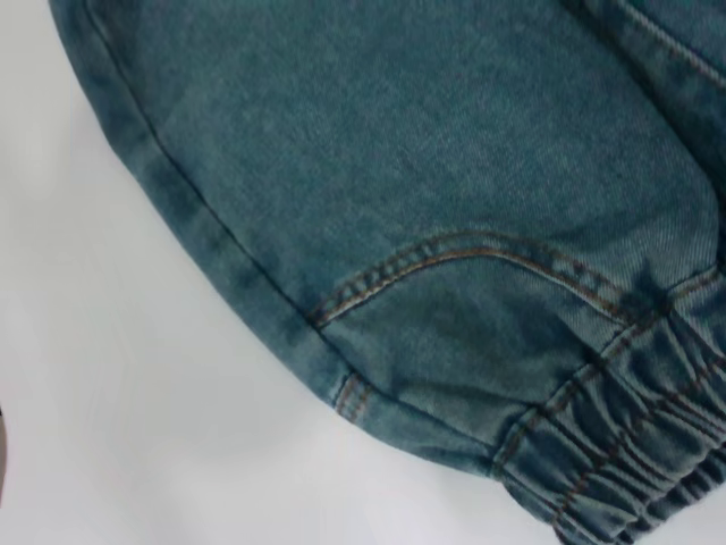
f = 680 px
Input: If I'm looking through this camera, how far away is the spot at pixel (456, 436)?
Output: 24.3 cm.
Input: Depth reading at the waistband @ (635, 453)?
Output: 22.5 cm.
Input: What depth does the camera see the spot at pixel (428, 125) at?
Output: 26.2 cm.
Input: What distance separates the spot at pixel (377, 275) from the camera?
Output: 26.2 cm.
